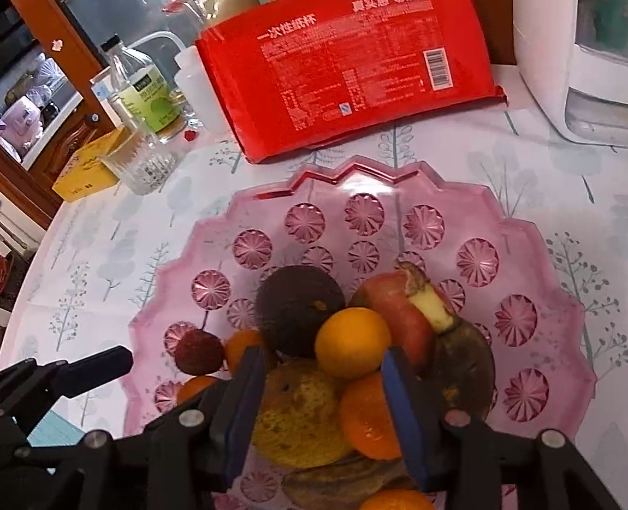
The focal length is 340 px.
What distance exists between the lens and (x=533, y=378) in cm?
13.7

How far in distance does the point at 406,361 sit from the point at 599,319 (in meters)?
0.189

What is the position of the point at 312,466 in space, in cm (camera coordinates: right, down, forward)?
(-0.1, 11.1, 15.1)

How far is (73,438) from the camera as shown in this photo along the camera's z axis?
251 millimetres

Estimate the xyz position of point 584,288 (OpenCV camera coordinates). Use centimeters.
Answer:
(20.1, 2.3, 18.8)

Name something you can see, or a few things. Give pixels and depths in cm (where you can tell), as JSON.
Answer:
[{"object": "pink glass plate", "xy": [513, 273]}, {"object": "red lychee", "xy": [197, 351], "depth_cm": 19.4}, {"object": "top orange", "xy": [352, 342], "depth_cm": 14.0}, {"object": "apple", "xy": [398, 307], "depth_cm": 16.5}]

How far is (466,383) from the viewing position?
13.7 cm

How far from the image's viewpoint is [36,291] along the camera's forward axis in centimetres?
41.4

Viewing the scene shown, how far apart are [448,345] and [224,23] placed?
311mm

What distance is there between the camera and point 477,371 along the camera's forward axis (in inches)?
5.39

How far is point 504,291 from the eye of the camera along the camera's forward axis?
0.170 m

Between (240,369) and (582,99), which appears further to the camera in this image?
(582,99)

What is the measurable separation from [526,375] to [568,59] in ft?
0.814

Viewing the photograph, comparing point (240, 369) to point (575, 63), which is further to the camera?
point (575, 63)

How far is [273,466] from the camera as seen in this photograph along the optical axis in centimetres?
18.2

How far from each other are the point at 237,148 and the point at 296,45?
0.555 ft

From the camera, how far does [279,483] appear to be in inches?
6.80

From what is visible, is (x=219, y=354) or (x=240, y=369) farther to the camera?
(x=219, y=354)
